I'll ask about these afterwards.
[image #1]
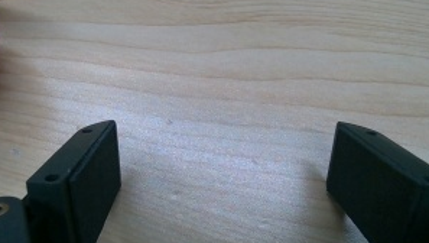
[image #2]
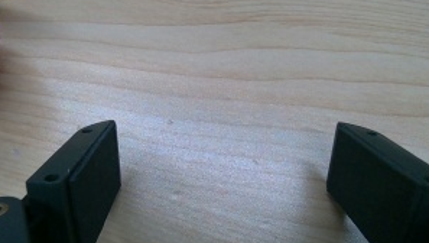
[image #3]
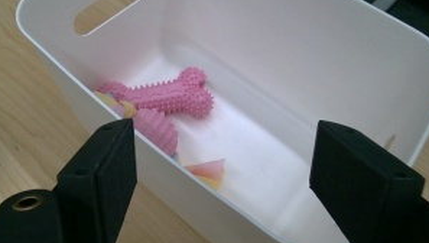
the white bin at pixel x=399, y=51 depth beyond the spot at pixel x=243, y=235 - 60 millimeters
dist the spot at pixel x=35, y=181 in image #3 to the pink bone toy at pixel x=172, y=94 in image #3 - 158 millimeters
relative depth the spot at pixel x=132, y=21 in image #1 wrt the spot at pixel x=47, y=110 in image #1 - 25 millimeters
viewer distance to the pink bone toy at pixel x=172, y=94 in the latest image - 315 millimeters
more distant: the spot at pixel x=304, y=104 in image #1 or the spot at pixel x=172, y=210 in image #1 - the spot at pixel x=304, y=104 in image #1
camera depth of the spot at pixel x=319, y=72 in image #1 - 127 millimeters
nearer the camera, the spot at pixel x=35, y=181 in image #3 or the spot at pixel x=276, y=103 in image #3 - the spot at pixel x=35, y=181 in image #3
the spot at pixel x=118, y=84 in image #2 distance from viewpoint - 120 millimeters
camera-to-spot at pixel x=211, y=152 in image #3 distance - 318 millimeters
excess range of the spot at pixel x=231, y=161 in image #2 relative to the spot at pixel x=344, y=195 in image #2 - 22 millimeters
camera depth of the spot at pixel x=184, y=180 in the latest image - 168 millimeters
